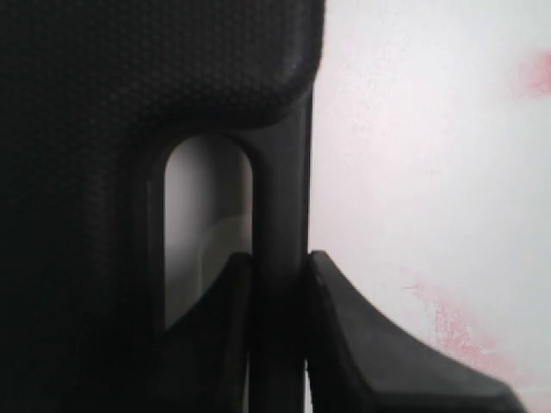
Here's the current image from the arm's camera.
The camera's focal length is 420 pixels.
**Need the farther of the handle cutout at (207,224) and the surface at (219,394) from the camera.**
handle cutout at (207,224)

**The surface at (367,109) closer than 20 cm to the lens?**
Yep.

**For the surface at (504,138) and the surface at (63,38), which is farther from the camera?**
surface at (504,138)

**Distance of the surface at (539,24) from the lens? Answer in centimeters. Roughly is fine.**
13

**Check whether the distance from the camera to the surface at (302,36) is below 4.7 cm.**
Nope.

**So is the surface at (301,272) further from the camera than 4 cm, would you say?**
Yep.

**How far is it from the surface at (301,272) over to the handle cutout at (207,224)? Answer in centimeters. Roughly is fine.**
4

